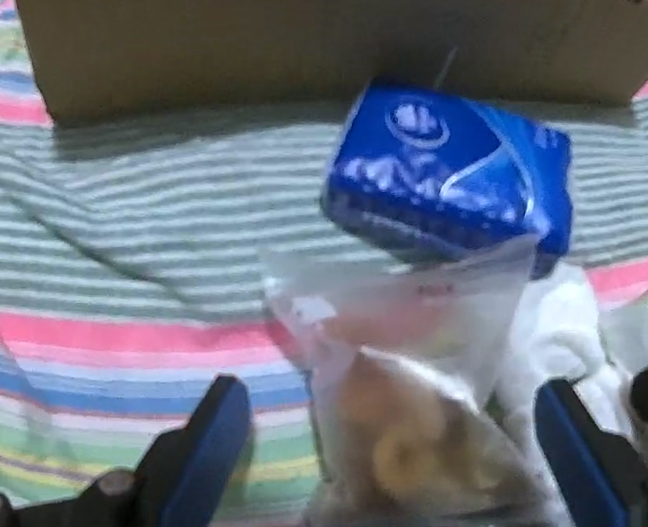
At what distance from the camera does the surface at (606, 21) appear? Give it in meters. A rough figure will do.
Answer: Estimated at 0.14 m.
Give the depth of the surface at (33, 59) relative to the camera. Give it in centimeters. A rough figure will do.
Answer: About 12 cm.
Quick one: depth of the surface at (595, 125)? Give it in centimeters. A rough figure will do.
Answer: The depth is 19 cm.
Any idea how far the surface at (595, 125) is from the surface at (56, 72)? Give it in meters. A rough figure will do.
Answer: The distance is about 0.21 m.
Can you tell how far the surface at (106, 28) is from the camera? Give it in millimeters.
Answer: 119 mm, roughly.
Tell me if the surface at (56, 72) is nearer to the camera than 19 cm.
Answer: yes
